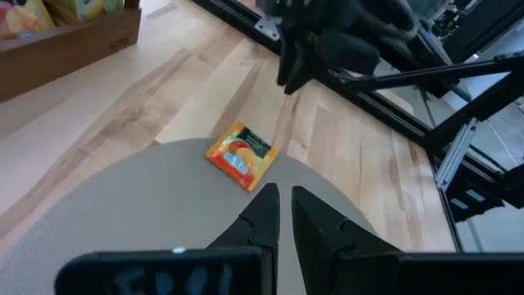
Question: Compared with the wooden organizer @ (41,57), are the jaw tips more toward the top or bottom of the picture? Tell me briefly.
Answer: The jaw tips are nearer the bottom of the picture than the wooden organizer @ (41,57).

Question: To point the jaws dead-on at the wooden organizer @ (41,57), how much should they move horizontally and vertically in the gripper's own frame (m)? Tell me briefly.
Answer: It's 0.213 m to the left and 0.052 m up.

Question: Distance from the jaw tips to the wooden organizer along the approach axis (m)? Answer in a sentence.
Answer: The forward offset of the wooden organizer from the gripper's fingertips along the gripper's pointing direction is 0.155 m.

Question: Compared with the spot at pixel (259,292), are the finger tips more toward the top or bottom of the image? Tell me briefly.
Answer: The finger tips are closer to the top edge than the spot at pixel (259,292).

